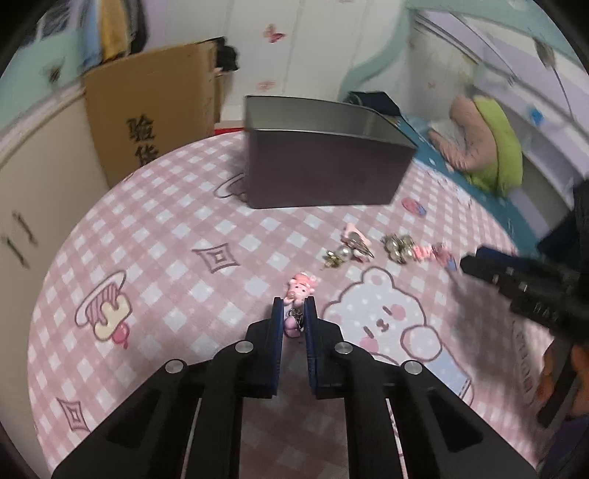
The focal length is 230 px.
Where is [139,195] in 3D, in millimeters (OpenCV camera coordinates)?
(-146, -48, 172)

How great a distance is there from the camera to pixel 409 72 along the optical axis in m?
1.13

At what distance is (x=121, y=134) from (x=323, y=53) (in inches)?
48.04

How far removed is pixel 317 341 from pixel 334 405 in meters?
0.05

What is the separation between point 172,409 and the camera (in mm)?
46

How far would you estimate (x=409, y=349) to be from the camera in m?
0.12

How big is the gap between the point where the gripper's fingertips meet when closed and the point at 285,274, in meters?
0.03

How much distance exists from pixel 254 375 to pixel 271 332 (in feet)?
0.08

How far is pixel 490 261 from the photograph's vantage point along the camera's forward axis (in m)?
0.13

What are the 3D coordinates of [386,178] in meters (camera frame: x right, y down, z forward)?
(0.080, -0.060, 0.184)

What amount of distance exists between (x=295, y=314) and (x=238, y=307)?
0.112ft

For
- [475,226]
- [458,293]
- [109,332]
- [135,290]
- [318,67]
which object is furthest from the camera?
[318,67]

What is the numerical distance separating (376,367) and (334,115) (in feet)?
0.78

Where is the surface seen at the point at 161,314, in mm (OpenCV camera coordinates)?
(-81, 40, 116)

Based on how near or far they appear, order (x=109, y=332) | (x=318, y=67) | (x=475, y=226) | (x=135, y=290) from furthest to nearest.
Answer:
1. (x=318, y=67)
2. (x=475, y=226)
3. (x=135, y=290)
4. (x=109, y=332)

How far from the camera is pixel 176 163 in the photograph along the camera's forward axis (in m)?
0.21

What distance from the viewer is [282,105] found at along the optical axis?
0.20m

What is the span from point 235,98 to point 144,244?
1427mm

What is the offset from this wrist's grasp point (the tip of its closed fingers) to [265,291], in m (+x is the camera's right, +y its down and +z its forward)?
(-0.018, -0.008, 0.008)

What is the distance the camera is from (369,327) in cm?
13.2

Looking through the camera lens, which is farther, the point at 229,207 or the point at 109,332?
the point at 229,207

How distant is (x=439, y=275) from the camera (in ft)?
0.55

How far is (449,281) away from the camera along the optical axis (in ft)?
0.55

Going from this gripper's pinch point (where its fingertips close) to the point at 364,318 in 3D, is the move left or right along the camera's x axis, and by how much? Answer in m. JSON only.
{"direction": "right", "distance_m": 0.044}

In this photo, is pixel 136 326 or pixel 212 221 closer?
pixel 136 326

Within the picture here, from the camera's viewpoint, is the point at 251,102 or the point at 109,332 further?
the point at 251,102

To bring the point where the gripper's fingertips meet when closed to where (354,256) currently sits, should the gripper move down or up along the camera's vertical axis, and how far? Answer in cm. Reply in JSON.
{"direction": "up", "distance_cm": 2.8}
